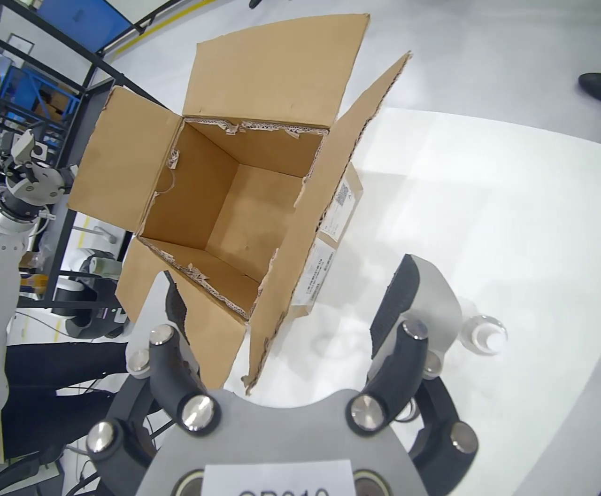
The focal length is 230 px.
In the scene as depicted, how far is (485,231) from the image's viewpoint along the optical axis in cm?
28.4

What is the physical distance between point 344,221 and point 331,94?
0.591 feet

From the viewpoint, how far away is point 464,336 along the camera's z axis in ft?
0.700

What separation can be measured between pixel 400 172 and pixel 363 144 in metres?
0.087

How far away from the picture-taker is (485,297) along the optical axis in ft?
0.896

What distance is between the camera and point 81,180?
0.383 metres

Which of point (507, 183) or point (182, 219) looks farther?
point (182, 219)

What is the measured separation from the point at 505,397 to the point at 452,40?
1.336 meters

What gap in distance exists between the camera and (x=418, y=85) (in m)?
0.916

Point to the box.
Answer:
[224,211]

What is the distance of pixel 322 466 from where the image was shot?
0.162 ft

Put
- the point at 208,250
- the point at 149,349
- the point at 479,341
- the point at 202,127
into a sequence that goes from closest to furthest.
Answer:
the point at 149,349
the point at 479,341
the point at 202,127
the point at 208,250

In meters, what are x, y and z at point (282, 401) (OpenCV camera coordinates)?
(-0.017, 0.264, 0.391)

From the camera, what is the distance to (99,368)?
818mm

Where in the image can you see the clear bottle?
(485,335)

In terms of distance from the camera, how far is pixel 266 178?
0.471 m

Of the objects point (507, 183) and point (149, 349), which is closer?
point (149, 349)

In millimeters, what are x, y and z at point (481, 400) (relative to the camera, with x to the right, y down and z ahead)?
(229, 183, 258)

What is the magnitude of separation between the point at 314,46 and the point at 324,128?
0.097 meters
